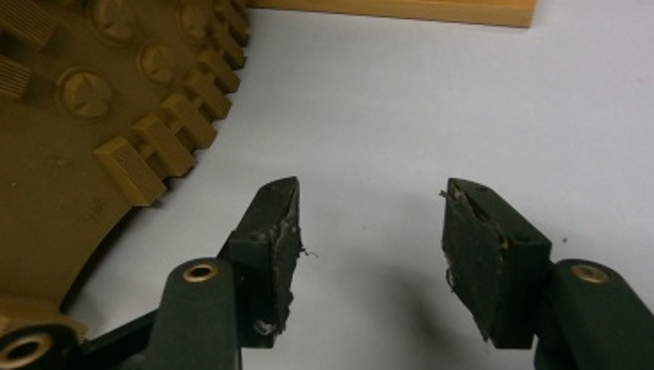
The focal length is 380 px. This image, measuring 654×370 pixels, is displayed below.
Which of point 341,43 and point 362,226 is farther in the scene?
point 341,43

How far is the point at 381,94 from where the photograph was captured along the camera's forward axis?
170mm

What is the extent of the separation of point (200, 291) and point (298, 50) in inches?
6.36

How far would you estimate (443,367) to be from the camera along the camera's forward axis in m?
0.11

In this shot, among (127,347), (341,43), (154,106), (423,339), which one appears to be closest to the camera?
(127,347)

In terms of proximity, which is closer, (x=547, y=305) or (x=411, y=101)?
(x=547, y=305)

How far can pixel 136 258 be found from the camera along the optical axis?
15.2 cm

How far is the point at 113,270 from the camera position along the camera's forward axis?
0.15 m

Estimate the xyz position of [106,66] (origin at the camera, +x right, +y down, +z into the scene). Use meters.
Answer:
(-0.071, -0.038, 0.125)

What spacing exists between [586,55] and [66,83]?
19.3 cm

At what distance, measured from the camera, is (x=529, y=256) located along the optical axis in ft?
0.22

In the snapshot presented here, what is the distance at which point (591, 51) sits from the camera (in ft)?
0.52

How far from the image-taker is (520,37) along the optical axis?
0.559 feet

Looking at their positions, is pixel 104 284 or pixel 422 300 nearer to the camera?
pixel 422 300

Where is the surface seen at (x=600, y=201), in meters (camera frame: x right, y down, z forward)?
(0.091, 0.006, 0.124)

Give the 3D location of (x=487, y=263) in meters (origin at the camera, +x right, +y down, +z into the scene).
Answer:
(0.031, 0.015, 0.073)

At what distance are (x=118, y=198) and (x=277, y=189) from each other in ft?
0.28

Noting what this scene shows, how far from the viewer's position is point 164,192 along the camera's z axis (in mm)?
167

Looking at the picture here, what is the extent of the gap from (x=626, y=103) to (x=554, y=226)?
0.206 feet

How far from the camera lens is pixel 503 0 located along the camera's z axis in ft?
0.56

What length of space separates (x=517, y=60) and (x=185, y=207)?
155 millimetres

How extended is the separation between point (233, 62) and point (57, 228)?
0.11m

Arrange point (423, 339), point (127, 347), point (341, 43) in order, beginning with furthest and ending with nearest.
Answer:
point (341, 43), point (423, 339), point (127, 347)
